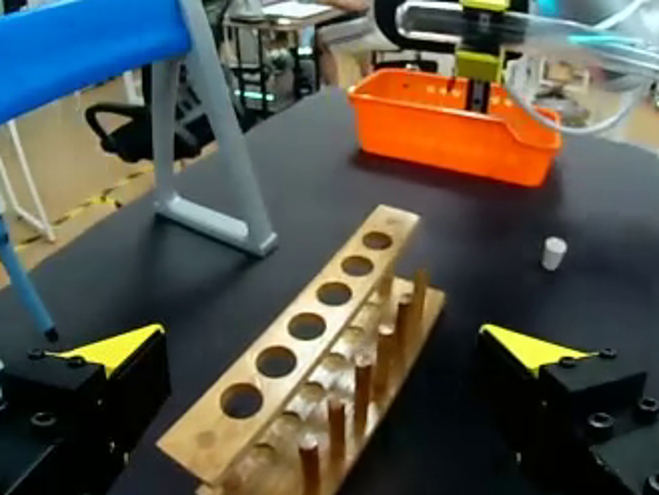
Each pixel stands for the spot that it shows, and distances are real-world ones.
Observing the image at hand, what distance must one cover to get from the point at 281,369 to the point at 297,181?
11.26 inches

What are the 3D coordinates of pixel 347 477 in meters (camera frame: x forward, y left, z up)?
(0.247, -0.012, -0.150)

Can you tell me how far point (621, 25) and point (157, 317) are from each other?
524 millimetres

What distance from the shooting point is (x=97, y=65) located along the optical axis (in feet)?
0.814

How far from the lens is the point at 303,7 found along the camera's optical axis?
6.946 feet

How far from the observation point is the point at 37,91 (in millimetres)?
214

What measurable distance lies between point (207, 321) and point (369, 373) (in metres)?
0.173

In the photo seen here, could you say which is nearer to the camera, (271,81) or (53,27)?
(53,27)

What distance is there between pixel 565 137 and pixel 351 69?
2264 mm

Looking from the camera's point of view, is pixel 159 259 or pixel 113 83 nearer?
pixel 159 259

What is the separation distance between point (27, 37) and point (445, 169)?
1.662 feet

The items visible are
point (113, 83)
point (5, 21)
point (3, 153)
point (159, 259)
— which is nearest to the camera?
point (5, 21)

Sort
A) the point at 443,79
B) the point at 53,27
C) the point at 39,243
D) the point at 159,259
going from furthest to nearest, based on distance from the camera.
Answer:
the point at 39,243
the point at 443,79
the point at 159,259
the point at 53,27

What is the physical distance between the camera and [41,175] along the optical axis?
2231 mm

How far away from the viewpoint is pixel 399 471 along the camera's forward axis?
248 millimetres

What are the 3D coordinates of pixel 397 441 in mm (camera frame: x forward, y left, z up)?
(267, -46, -134)

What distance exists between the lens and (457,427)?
0.271 meters

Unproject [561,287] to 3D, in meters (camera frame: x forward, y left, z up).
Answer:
(0.370, -0.224, -0.046)

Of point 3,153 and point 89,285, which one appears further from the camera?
point 3,153

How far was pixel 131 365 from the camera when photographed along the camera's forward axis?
0.296ft

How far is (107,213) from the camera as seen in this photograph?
189.2 cm

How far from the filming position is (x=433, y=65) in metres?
1.790

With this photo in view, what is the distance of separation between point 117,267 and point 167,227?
0.081 metres
